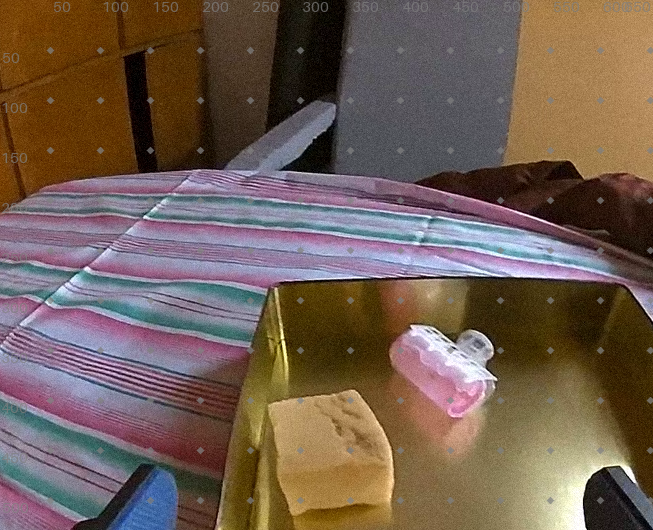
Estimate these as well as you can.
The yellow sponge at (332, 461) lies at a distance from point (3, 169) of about eight hundred sixty-five millimetres.
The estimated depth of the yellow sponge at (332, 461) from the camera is two hundred thirty-three millimetres.
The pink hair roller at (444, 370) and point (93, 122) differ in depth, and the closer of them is the pink hair roller at (444, 370).
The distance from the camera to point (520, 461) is two hundred sixty-five millimetres.
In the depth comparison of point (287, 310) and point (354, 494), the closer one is point (354, 494).
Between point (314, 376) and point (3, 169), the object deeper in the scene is point (3, 169).
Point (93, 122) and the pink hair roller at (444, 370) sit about one thousand three millimetres from each other.
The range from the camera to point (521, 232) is five hundred ten millimetres.
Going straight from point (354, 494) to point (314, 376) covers one hundred thirteen millimetres.
